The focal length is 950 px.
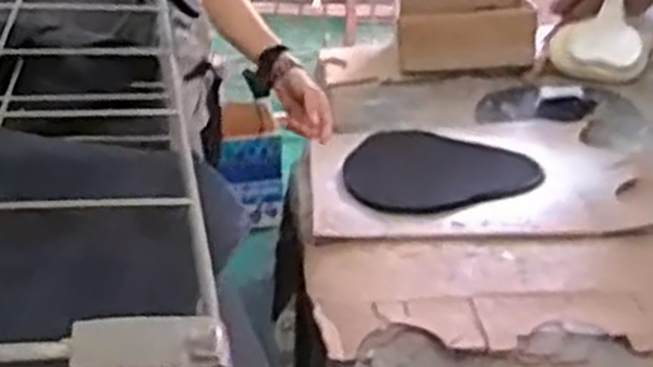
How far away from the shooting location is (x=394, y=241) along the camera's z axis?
1.614 m

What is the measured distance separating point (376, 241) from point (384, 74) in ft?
2.851

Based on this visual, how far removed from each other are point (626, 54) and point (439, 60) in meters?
0.425

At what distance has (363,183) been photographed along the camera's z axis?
1.851m

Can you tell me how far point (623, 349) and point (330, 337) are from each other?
1.338ft

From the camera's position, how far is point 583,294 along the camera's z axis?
1.473m

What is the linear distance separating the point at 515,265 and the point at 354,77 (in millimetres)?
985

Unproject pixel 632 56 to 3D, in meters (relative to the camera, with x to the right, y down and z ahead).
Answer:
(0.703, -0.293, 2.230)

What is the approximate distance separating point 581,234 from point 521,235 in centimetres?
9.7

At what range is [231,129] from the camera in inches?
88.51

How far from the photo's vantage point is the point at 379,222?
167.9 cm

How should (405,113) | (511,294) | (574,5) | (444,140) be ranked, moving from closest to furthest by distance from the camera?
1. (511,294)
2. (444,140)
3. (405,113)
4. (574,5)

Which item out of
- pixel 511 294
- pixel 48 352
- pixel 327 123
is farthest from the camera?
pixel 327 123

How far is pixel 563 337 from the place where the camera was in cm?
136.6

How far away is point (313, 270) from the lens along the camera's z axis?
60.73 inches

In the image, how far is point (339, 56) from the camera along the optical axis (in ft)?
8.154

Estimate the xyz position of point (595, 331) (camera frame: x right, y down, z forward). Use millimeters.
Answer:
(382, 211, 1380)

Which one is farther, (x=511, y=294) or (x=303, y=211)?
(x=303, y=211)

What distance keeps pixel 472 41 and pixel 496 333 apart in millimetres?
1099

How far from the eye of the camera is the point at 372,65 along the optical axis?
7.970 feet

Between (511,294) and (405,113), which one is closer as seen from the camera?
(511,294)

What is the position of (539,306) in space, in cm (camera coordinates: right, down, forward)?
(32.0, 18.4, 144.8)

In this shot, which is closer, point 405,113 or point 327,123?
point 327,123
